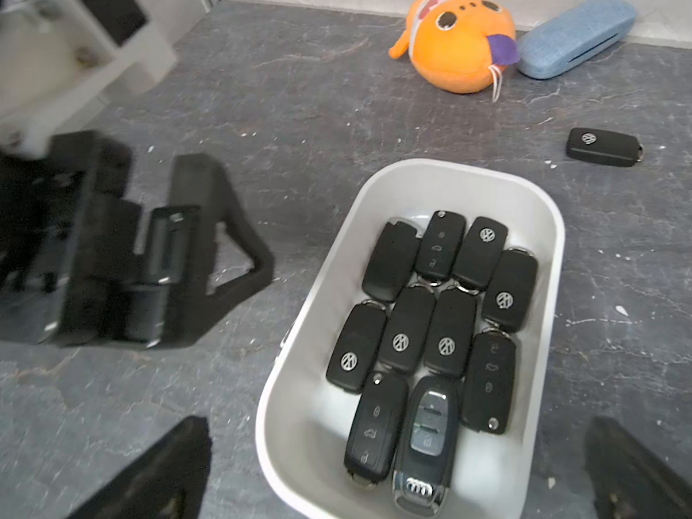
> Suppose the black VW car key at [490, 372] gets flicked horizontally so it leaves the picture as soon as possible. Does it go left or right?
Right.
> Would cropping away the right half of the photo leave the orange plush in it?
No.
